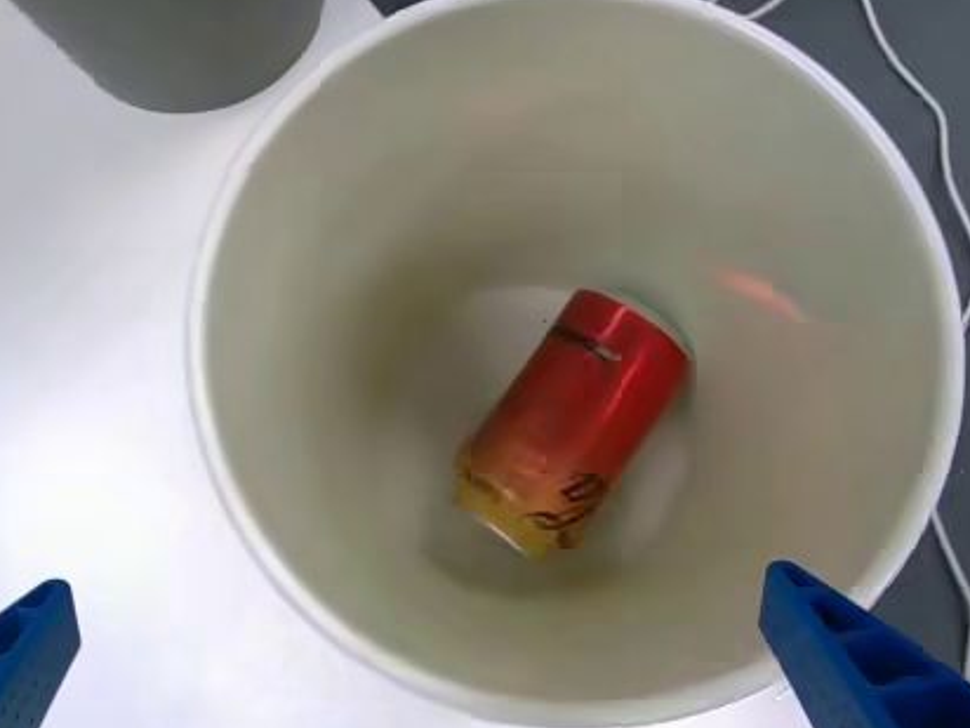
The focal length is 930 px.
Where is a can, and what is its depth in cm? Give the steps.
Position in the image: (573, 422)
Edge pixels: (494, 531), (645, 315)
Span in pixels = √((645 - 494)² + (531 - 315)²) = 264 px
Real span ≈ 11.7 cm
Depth = focal length · real span / span in pixels = 930 · 11.7 / 264 = 41.2 cm
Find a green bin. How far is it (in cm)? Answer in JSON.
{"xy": [577, 656], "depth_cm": 28.2}
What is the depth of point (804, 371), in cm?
32.5
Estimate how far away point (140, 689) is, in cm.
45.4
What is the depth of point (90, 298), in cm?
51.4
